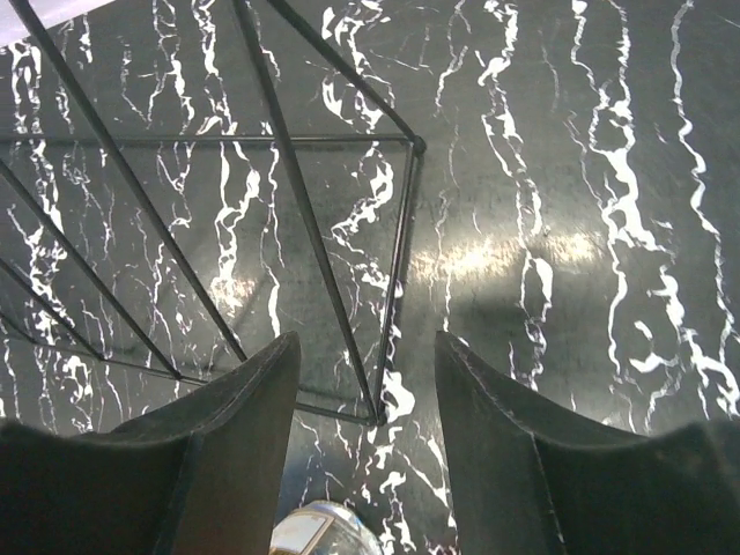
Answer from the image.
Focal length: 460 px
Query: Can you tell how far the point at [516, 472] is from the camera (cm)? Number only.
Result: 6.8
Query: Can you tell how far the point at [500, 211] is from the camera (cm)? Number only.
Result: 29.6
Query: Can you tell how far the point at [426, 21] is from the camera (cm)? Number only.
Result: 30.6
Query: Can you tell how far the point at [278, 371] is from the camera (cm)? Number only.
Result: 11.3
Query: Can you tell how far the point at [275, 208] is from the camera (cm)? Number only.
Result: 34.9
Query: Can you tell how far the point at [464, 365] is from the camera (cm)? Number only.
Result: 10.9
